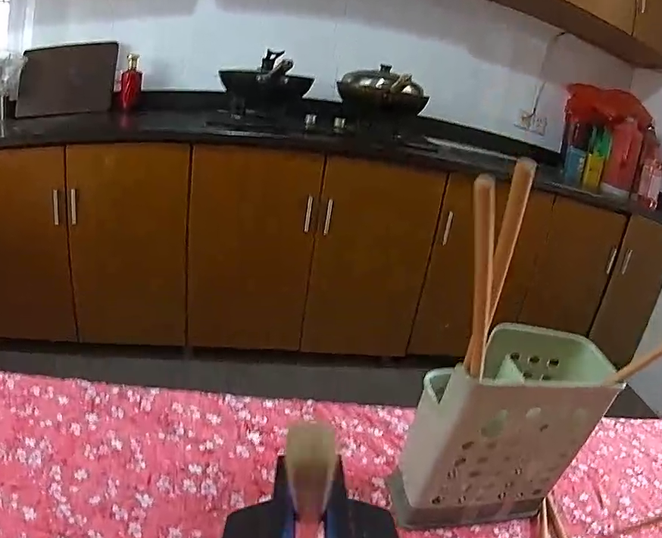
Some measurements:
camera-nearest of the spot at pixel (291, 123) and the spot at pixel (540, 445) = the spot at pixel (540, 445)
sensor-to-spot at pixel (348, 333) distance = 1.56 m
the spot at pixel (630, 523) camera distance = 0.32 m
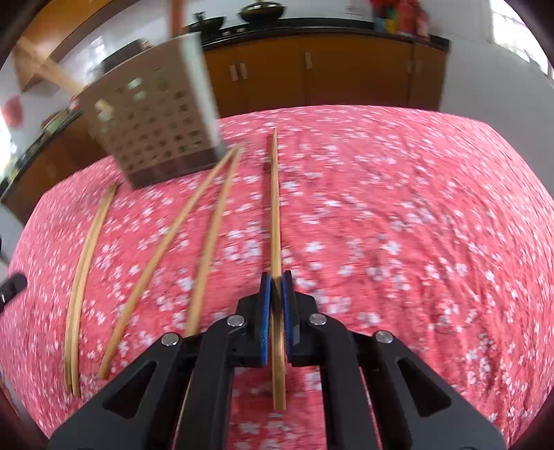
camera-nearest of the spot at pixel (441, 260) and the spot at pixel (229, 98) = the spot at pixel (441, 260)
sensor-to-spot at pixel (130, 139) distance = 0.17 m
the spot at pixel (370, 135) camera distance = 0.23 m
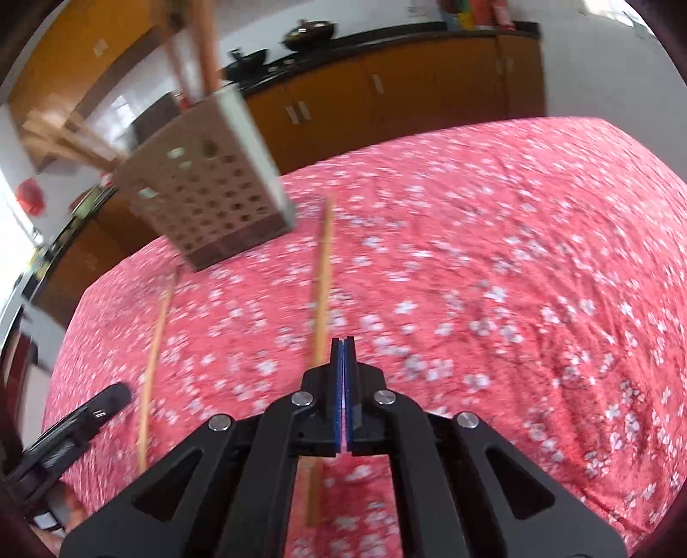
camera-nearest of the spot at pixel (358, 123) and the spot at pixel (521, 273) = the spot at pixel (521, 273)
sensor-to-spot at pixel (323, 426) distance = 0.07 m
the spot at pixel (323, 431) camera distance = 0.07 m
